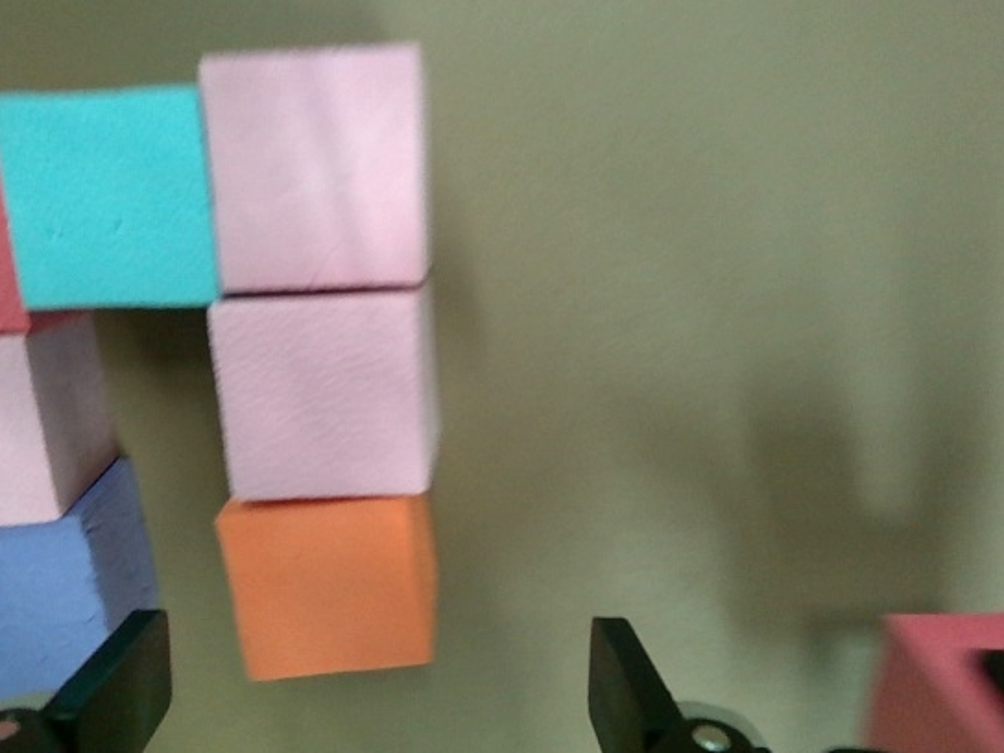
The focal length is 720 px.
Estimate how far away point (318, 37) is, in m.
0.241
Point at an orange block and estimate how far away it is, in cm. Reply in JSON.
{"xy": [333, 578], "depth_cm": 22.0}
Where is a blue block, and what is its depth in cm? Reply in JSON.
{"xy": [17, 604], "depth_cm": 22.8}
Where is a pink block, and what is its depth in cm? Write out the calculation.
Pixel: (316, 133)
Edge pixels: (309, 51), (321, 288)
Span in pixels = √((321 - 309)² + (288 - 51)²) = 237 px
Physical span ≈ 6.2 cm
Depth = focal length × physical span / span in pixels = 720 × 6.2 / 237 = 18.8 cm
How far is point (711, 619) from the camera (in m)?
0.285
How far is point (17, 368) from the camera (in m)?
0.210
